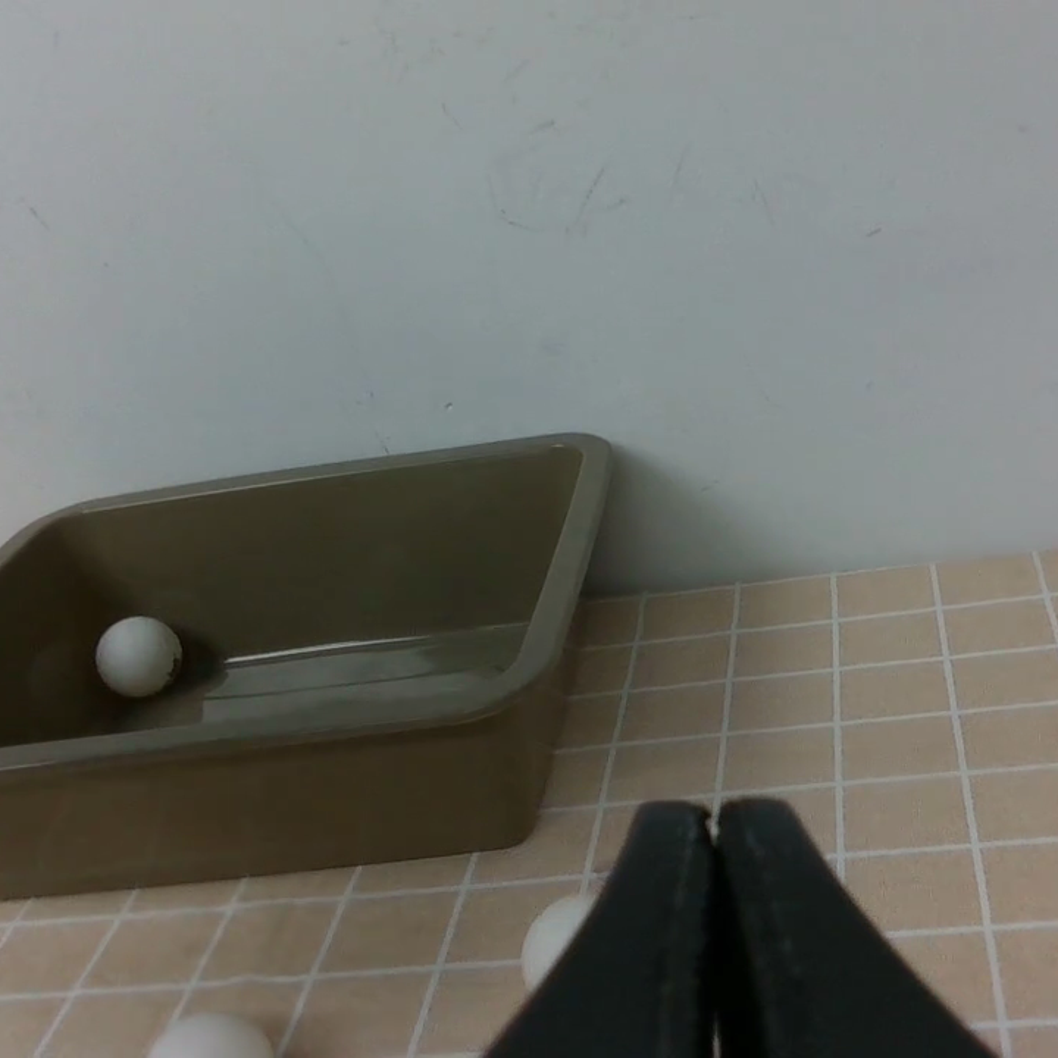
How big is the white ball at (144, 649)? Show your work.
Physical span: about 3.8 cm
Opposite edges: (109, 685), (167, 627)
Span in the image = sqrt((167 - 109)^2 + (685 - 627)^2) = 82 px
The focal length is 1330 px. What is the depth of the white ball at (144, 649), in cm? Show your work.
Depth = focal length * physical span / span in the image = 1330 * 3.8 / 82 = 61.6 cm
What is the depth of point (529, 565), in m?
0.66
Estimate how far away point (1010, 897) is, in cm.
45.3
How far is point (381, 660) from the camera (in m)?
0.66
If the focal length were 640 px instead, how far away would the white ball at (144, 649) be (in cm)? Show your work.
Depth = focal length * physical span / span in the image = 640 * 3.8 / 82 = 29.7 cm
